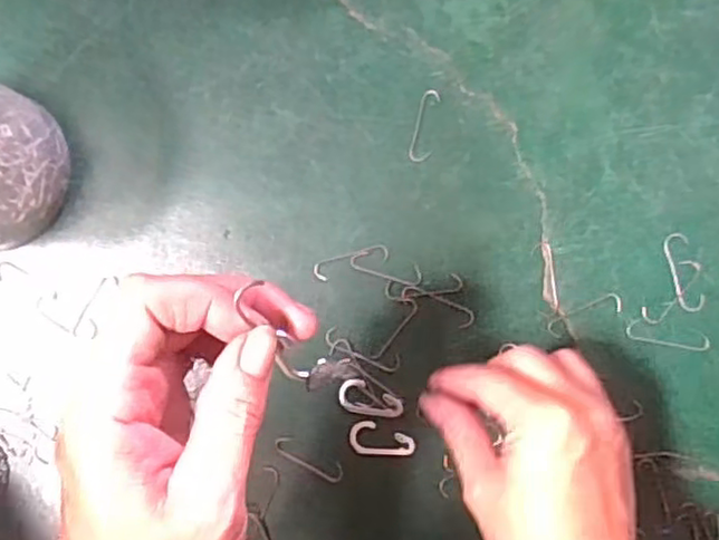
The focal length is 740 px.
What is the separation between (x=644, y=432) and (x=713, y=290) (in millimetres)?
86

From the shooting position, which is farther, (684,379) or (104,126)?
(104,126)

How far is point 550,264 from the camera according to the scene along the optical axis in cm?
41.7

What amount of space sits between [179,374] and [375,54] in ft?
0.827

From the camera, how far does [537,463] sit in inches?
11.73

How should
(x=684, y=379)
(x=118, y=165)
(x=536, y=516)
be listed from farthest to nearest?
(x=118, y=165), (x=684, y=379), (x=536, y=516)

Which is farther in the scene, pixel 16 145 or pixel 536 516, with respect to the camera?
pixel 16 145

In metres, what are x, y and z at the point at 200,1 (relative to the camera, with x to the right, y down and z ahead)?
(-0.097, -0.163, 0.452)

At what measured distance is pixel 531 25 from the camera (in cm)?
43.1

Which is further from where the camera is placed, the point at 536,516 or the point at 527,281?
the point at 527,281

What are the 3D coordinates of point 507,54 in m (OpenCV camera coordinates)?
(0.085, -0.125, 0.430)

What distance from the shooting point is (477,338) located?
41.6 cm

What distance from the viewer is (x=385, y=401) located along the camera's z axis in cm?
41.7

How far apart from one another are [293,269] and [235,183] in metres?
0.063

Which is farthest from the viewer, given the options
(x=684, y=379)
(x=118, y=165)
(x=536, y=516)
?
(x=118, y=165)

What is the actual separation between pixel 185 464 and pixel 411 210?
0.239 meters

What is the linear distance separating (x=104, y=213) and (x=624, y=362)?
1.028 ft

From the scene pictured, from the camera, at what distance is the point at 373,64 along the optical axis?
1.435 feet

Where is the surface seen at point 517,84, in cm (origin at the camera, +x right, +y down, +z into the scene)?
(9.1, -10.7, 42.8)

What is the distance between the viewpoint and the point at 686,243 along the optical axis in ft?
1.344

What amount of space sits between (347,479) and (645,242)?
0.212 metres

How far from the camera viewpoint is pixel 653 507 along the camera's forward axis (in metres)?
0.402

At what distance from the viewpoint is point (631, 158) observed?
0.418 metres
